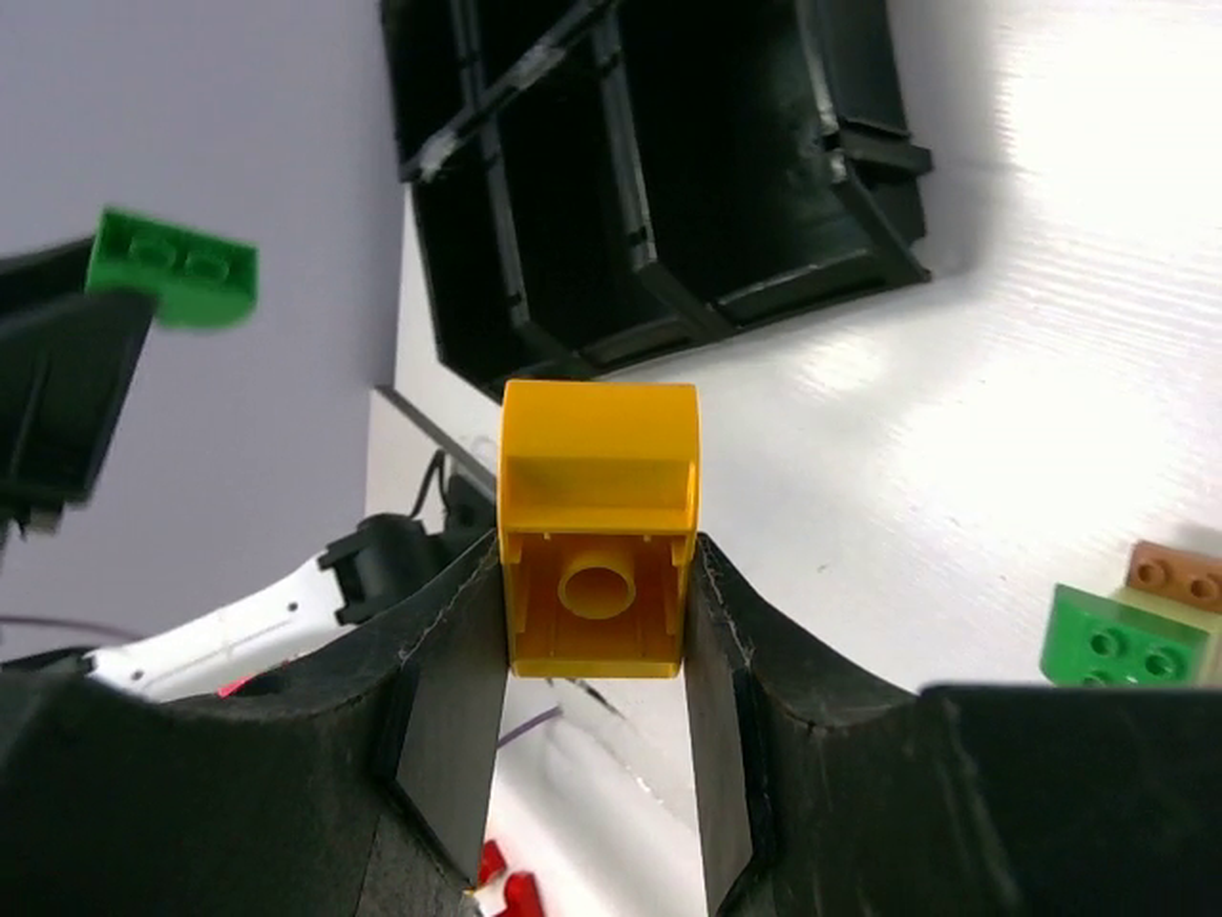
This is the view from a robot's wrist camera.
Camera directions only: what left/right, up/down and forward/back move takes the stray orange brick seen at (x=1173, y=574) to the green block seen at (x=201, y=276)? Measure in inches. Use signs: + is right and up and forward. Return JSON. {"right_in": -13.4, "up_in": 4.0, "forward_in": -0.9}
Is the green block seen at (x=201, y=276) too wide for a 0.76 inches grip? Return JSON. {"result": true}
